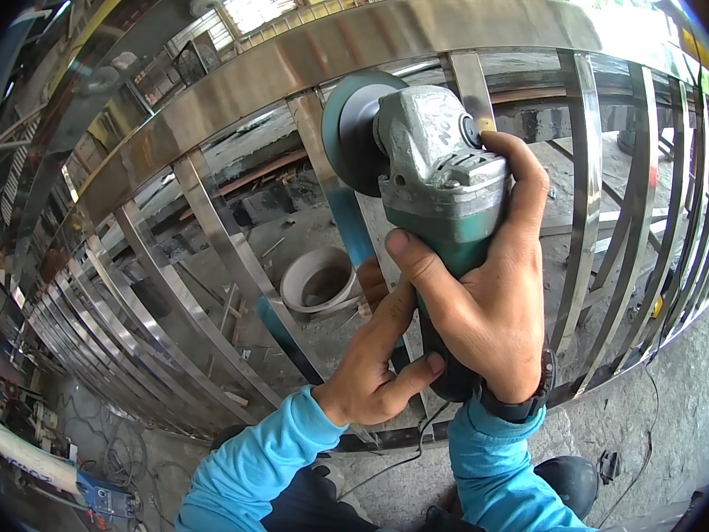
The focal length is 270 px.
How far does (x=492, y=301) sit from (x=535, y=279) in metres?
0.03

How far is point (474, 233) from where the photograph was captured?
0.13m

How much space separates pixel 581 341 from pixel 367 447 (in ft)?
2.42

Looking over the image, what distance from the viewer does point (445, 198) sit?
0.401 feet

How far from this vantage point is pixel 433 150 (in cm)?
12.8

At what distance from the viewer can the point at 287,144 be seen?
23.6 centimetres

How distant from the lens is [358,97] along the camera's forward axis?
0.16m

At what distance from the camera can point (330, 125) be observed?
15.9 cm

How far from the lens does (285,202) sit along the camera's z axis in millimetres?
268

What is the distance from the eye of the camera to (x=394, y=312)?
0.21 metres

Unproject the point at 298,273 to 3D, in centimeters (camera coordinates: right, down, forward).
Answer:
(-24.6, 3.3, 119.0)

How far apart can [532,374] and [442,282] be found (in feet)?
0.28

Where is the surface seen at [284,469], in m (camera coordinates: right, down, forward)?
(-0.075, 0.220, 0.228)

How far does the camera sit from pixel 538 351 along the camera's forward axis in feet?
0.44

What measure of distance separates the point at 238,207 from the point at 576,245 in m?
0.38

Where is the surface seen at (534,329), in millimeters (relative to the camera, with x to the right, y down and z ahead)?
(104, 36, 130)
